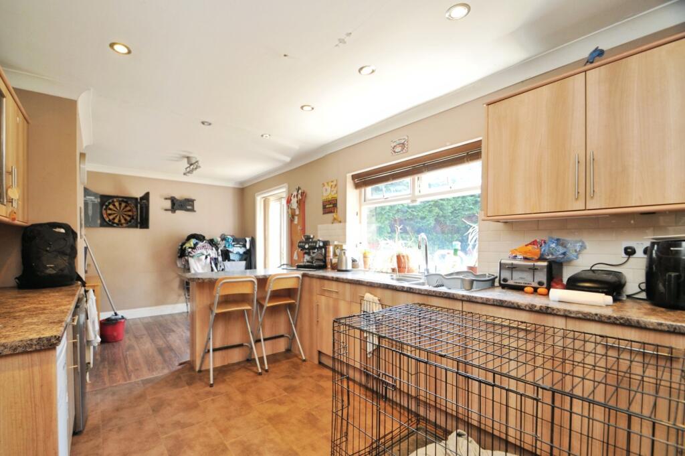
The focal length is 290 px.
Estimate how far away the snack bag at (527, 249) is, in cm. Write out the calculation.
Endpoints: (510, 250), (541, 252)
Physical size: about 20.3 cm
Apparent size = sqrt((541 - 510)^2 + (252 - 250)^2) = 31 px
Distance from the camera = focal length * physical size / apparent size = 290 * 20.3 / 31 = 189.9 cm
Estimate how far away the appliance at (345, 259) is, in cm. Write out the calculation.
Endpoints: (344, 248), (344, 271)
Physical size: about 24.7 cm
Apparent size = 271 - 248 = 23 px
Distance from the camera = focal length * physical size / apparent size = 290 * 24.7 / 23 = 311.4 cm
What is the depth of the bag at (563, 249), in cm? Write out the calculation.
Endpoints: (541, 246), (583, 250)
Physical size: about 25.3 cm
Apparent size = sqrt((583 - 541)^2 + (250 - 246)^2) = 42 px
Distance from the camera = focal length * physical size / apparent size = 290 * 25.3 / 42 = 174.7 cm
